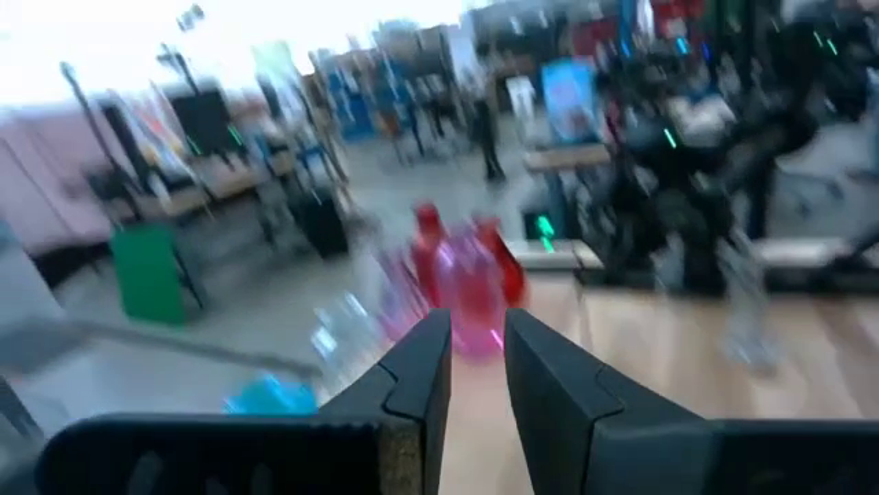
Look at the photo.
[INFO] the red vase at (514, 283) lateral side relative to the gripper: right
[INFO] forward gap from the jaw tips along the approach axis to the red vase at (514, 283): 34.4 cm
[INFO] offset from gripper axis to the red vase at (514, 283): right by 6.6 cm; down by 14.2 cm
